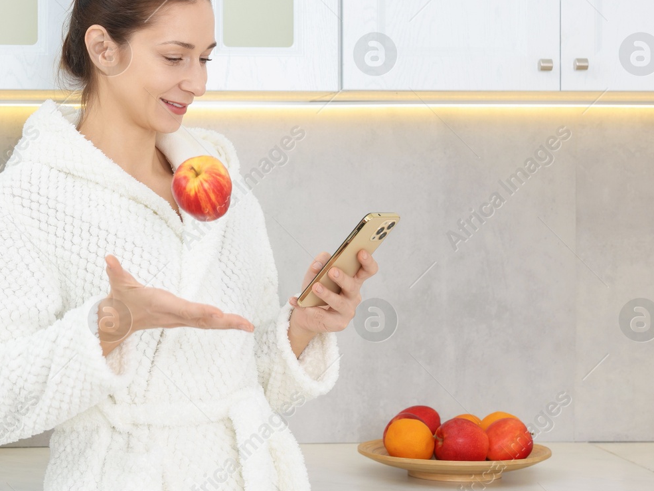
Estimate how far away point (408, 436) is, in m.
1.59
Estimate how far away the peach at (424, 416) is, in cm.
168.4
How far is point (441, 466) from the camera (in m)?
1.54
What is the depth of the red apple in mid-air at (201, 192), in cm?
121.5
